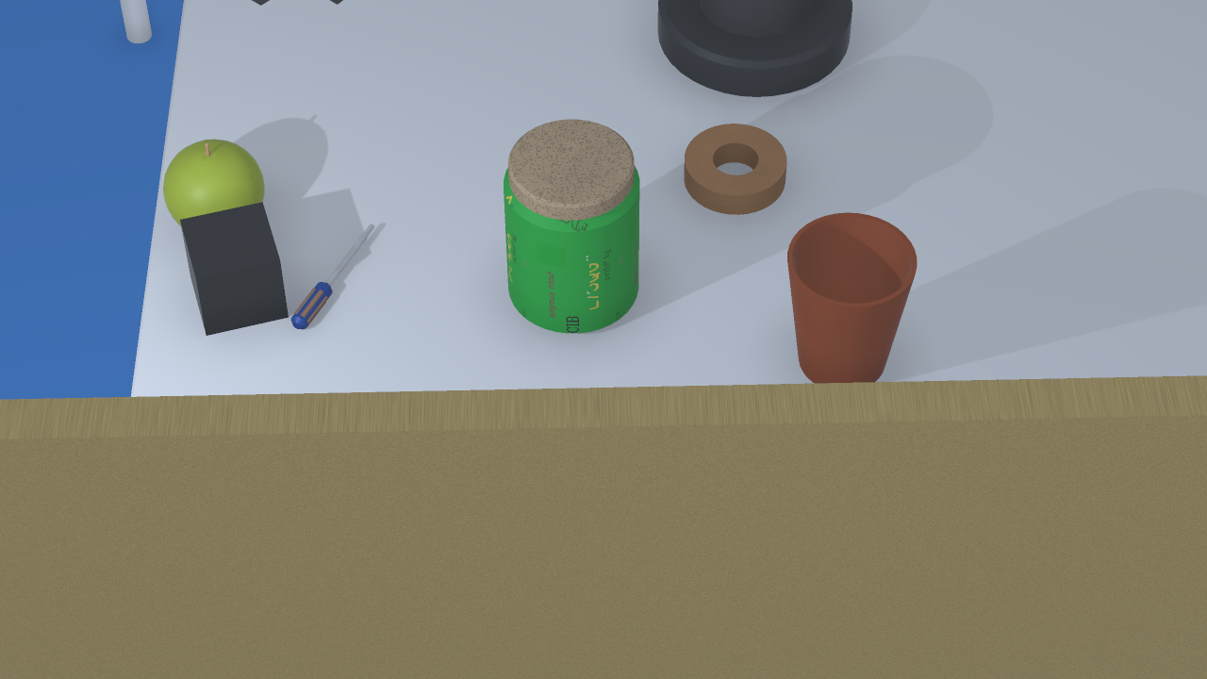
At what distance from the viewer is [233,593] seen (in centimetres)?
104.4

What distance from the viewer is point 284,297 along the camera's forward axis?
1664 mm

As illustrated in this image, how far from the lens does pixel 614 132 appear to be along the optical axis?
5.315 feet

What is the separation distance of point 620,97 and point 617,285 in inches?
8.91

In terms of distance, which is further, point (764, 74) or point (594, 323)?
point (764, 74)

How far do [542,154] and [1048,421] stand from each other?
2.250ft

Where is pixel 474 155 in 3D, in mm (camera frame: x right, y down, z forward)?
(-91, -131, 1782)

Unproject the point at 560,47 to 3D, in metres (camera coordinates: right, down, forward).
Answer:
(-0.032, -0.215, 1.857)

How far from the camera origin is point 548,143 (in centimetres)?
161.3

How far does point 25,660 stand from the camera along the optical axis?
42.40 inches

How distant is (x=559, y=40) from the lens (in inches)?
73.31

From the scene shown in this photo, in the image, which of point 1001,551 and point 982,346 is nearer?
point 1001,551

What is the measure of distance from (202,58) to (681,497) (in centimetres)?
94.7

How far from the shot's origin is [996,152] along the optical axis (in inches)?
70.14

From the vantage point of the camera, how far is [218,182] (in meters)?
1.683

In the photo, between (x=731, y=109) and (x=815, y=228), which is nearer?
(x=815, y=228)

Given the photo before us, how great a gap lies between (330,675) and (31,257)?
1627mm
